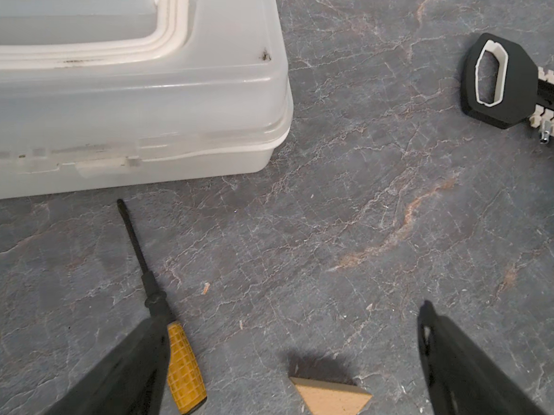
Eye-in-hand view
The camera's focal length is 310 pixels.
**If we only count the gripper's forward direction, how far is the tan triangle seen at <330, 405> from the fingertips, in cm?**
Approx. 6.0 cm.

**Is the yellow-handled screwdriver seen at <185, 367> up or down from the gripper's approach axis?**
Shift down.

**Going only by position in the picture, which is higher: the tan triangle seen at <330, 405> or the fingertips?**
The fingertips are higher in the picture.

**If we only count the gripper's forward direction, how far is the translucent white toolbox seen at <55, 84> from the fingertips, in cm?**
Approx. 10.2 cm.

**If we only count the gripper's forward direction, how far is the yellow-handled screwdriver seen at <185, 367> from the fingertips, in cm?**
Approx. 7.2 cm.

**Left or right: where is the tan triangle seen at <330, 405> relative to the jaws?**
Right!

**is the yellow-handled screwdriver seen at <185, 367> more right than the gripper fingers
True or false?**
False.

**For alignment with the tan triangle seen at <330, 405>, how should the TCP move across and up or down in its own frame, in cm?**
The sideways and vertical offset from the gripper's axis to the tan triangle seen at <330, 405> is 2.8 cm to the right and 15.1 cm down.

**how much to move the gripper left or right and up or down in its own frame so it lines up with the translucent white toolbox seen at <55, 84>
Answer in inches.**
Shift 4.8 in to the left and 1.9 in up.

